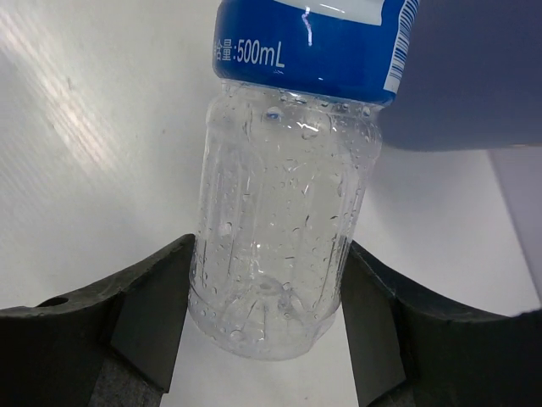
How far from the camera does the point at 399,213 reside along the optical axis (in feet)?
1.368

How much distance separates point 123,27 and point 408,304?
0.960 feet

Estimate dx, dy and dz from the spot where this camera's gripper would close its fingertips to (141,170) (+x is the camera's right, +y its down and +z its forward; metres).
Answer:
(-0.107, -0.044, 0.125)

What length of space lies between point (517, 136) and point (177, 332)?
0.264m

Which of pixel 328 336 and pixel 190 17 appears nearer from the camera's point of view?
pixel 190 17

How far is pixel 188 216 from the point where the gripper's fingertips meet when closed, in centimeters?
16.2

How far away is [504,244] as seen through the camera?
0.538 meters

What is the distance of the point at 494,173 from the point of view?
52.1cm

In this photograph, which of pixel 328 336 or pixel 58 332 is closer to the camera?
pixel 58 332

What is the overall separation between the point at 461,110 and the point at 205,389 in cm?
32.4

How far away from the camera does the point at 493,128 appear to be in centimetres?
24.7

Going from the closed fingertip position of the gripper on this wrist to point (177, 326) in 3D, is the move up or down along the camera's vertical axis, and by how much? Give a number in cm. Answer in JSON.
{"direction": "down", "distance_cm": 2.7}

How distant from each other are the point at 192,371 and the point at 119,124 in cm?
22.5

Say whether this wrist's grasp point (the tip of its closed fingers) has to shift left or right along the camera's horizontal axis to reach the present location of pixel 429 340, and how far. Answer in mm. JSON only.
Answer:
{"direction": "right", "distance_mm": 31}

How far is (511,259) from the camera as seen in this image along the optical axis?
0.549m

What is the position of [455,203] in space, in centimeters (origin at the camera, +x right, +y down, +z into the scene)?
(25.2, 0.4, 47.1)

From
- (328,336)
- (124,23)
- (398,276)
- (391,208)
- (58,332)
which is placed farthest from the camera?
(391,208)

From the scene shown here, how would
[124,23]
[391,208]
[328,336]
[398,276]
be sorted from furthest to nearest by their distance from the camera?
[391,208]
[328,336]
[124,23]
[398,276]

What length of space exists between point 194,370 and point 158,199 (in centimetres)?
15.8

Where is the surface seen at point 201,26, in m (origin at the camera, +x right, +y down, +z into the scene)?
(-0.069, -0.154, 0.292)

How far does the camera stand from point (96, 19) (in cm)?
25.5

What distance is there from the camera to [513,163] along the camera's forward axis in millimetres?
504

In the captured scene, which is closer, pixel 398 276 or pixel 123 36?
pixel 398 276

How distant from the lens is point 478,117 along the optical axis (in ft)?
0.805

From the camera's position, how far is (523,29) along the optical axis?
0.188 metres

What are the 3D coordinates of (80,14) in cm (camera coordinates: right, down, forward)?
(-15.1, -14.1, 24.9)

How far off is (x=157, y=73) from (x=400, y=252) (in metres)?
0.340
